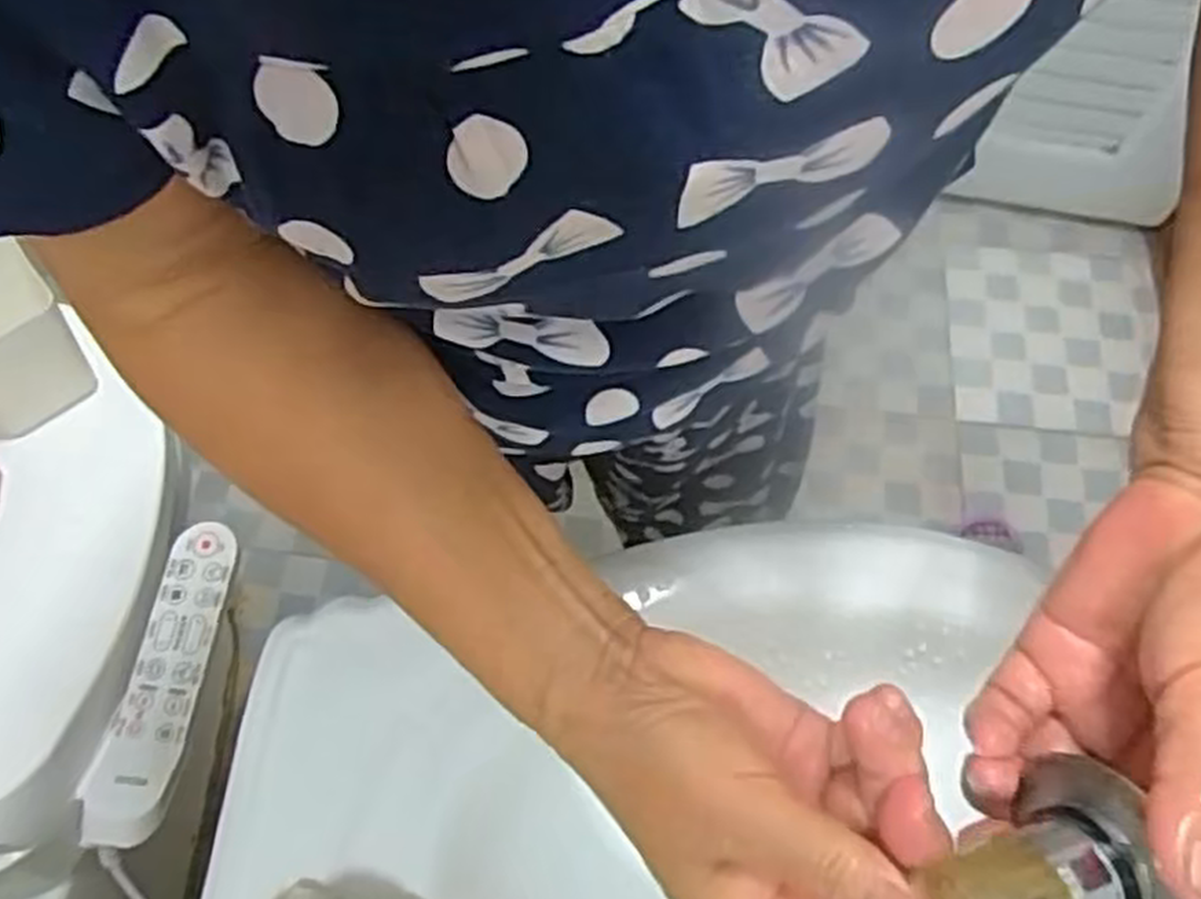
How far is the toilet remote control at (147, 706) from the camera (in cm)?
73.1
